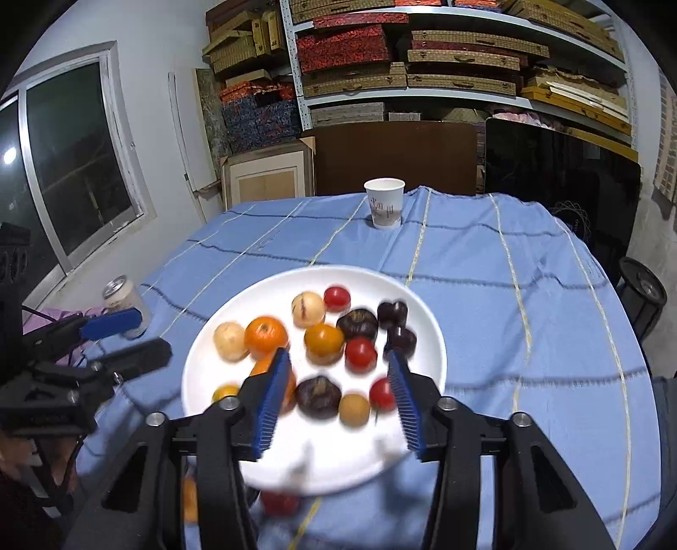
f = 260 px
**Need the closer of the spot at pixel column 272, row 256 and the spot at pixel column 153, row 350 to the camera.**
spot at pixel column 153, row 350

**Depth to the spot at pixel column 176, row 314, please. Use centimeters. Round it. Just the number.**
36

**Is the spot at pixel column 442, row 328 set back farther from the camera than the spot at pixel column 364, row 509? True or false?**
true

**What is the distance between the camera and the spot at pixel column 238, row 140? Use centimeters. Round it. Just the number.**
143

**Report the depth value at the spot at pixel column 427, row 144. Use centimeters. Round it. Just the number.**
106

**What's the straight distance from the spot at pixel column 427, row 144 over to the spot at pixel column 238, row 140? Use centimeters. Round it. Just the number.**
118

